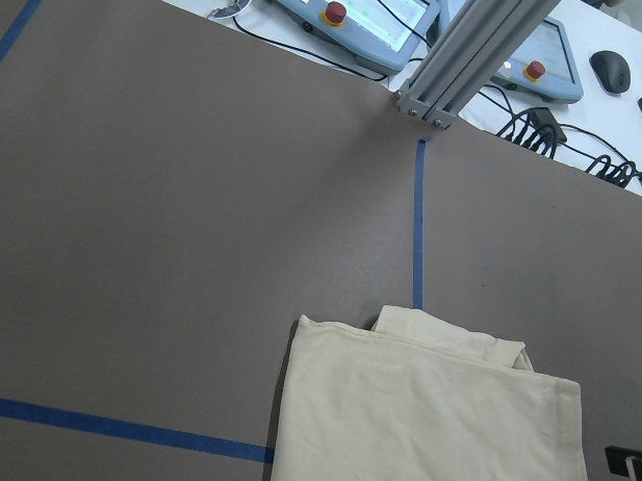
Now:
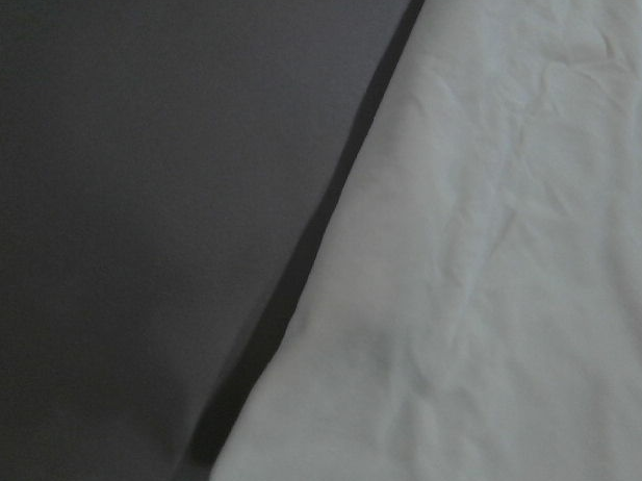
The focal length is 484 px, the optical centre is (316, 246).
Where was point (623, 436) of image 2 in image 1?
out of view
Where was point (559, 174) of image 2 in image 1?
out of view
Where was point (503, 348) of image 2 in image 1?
out of view
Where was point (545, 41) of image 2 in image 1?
out of view
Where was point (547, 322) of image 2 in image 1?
out of view
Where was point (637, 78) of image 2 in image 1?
out of view
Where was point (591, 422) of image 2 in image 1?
out of view
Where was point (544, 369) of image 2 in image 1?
out of view
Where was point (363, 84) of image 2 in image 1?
out of view
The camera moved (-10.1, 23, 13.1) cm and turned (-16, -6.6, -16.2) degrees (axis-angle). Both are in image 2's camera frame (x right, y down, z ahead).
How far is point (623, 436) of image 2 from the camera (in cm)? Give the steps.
Same point in image 1: out of view, so can't triangulate
Depth ~ 21.8 cm
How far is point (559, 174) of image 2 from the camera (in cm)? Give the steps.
Same point in image 1: out of view, so can't triangulate
Depth ~ 21.7 cm
